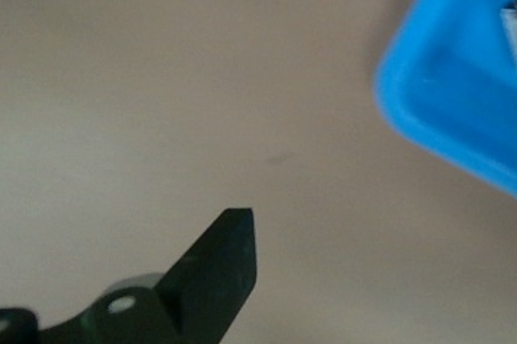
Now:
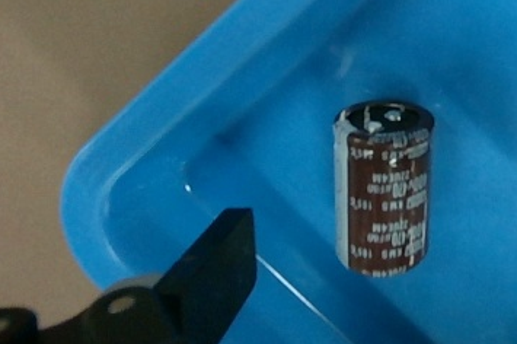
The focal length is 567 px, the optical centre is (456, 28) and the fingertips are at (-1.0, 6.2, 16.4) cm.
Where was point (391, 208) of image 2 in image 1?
out of view
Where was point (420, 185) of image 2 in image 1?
out of view
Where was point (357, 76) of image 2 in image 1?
out of view
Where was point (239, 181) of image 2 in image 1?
[456, 67]
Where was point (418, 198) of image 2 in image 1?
out of view
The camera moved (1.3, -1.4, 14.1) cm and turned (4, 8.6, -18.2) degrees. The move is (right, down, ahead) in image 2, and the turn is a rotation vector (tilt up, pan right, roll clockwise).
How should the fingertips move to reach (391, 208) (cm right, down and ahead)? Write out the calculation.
Same point in image 1: out of view, so can't triangulate
Estimated depth ≈ 16.0 cm
Right of the camera = (x − centre x) × depth / focal length = (391 − 456) × 16.0 / 567 = -1.8 cm
Down from the camera = (y − centre y) × depth / focal length = (208 − 28) × 16.0 / 567 = 5.1 cm
From the fingertips = (right, down, depth) − fingertips = (-1.8, 5.1, 16.0) − (-1.0, 6.2, 16.4) = (-0.8, -1.1, -0.4) cm
Between the fingers? maybe
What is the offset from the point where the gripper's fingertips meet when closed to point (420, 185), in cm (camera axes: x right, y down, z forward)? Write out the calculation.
Same point in image 1: out of view, so can't triangulate
Estimated depth ≈ 16.3 cm
Right of the camera = (x − centre x) × depth / focal length = (420 − 456) × 16.3 / 567 = -1.0 cm
Down from the camera = (y − centre y) × depth / focal length = (185 − 28) × 16.3 / 567 = 4.5 cm
From the fingertips = (right, down, depth) − fingertips = (-1.0, 4.5, 16.3) − (-1.0, 6.2, 16.4) = (0.0, -1.7, -0.1) cm
Between the fingers? maybe
